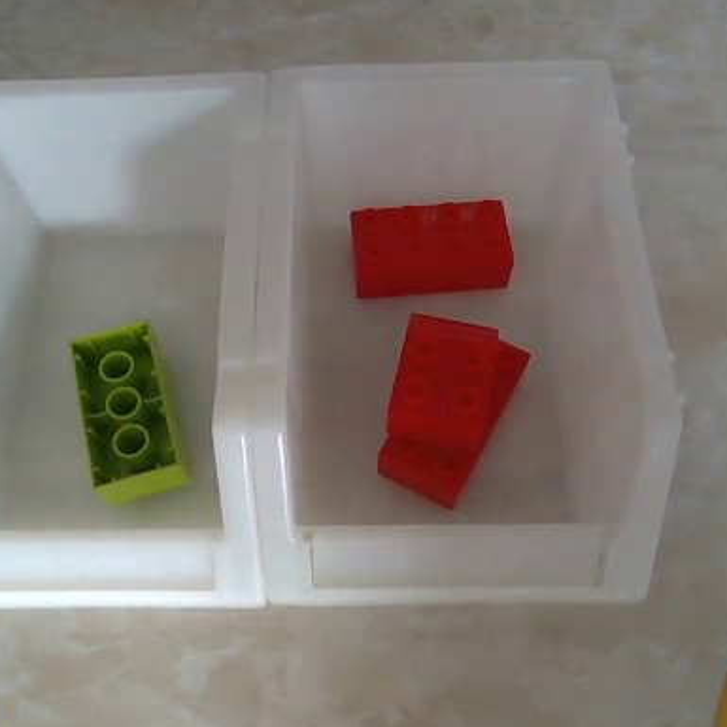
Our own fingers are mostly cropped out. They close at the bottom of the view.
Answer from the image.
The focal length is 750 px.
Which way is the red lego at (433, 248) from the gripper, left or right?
right
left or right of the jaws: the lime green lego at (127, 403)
left
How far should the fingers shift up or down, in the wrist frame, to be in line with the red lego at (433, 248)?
up: 0.7 centimeters
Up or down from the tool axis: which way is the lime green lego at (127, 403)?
down
